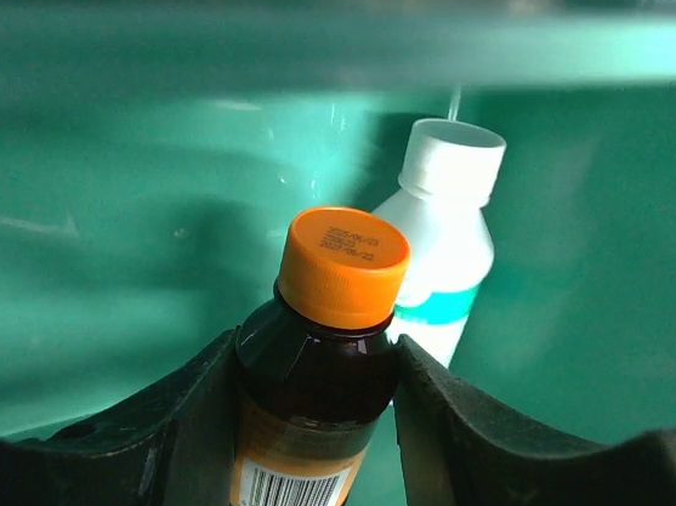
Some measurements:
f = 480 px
(1) How far must the end effector move forward until its tips are level with the teal label?
Solution: 1.2 cm
(2) How far apart sideways are the gripper tips and the teal label, and in what direction?
Solution: 4.0 cm to the right
(3) How far is the orange cap from my fingertips?
Solution: 5.7 cm
